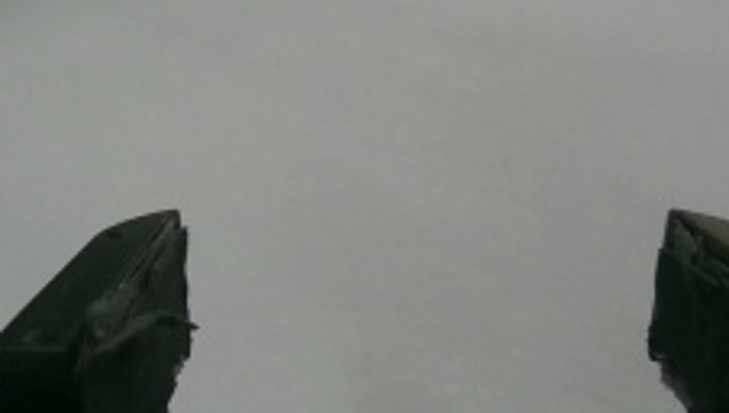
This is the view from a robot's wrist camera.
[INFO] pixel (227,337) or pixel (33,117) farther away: pixel (33,117)
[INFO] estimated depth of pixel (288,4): 261 mm
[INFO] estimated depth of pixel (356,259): 204 mm
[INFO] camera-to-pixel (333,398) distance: 186 mm
